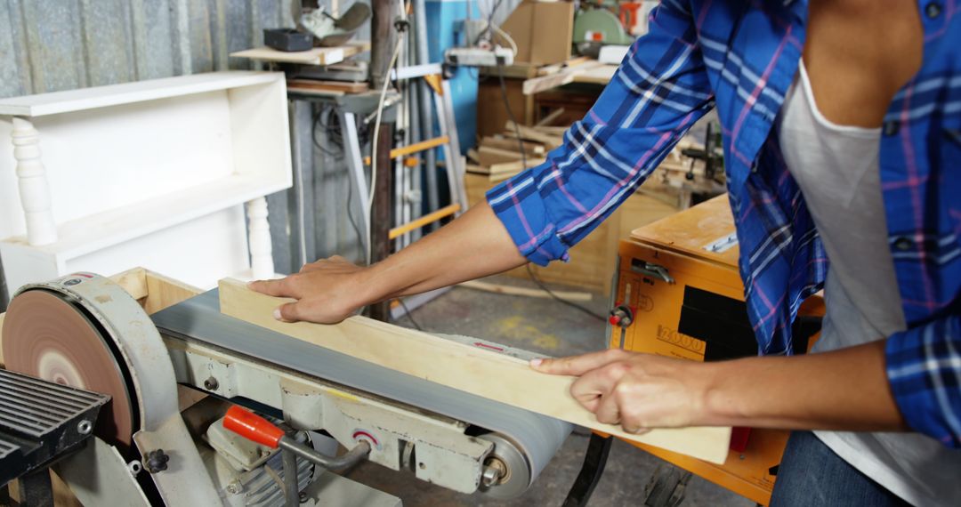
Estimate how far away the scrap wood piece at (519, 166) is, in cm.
343.6
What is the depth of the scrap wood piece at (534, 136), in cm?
366.4
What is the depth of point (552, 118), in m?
4.059
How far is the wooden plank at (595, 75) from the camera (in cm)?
352.7
